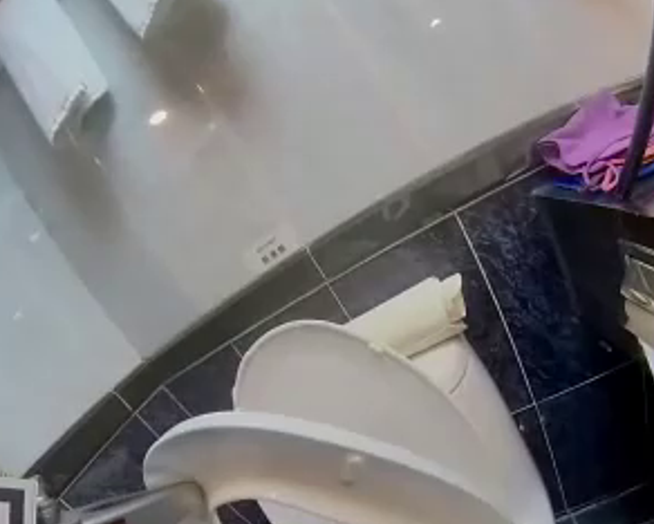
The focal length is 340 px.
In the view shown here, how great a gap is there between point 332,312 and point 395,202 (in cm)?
21.0

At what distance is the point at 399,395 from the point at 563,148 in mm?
390

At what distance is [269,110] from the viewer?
1.716 feet

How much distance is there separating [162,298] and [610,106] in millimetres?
806

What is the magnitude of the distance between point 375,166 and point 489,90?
0.199m

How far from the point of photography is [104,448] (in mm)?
489

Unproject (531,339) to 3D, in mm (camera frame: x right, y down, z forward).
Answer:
(362, 120, 528)

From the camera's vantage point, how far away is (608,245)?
326 millimetres

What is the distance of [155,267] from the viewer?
0.621 m

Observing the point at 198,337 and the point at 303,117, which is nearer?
the point at 303,117

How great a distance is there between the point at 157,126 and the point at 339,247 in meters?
0.369

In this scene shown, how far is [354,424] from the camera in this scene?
387 mm

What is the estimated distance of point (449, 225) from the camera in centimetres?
51.6

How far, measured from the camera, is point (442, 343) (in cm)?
45.6

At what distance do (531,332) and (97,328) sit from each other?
85.3 cm

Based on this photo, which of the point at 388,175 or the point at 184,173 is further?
the point at 184,173

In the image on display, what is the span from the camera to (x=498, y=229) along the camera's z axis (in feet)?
1.649

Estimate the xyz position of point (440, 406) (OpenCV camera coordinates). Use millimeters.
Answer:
(130, 159, 345)

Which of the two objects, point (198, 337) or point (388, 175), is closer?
point (388, 175)

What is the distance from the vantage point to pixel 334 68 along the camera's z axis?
49.3cm

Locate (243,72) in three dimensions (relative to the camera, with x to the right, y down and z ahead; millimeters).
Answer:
(-127, -295, 515)
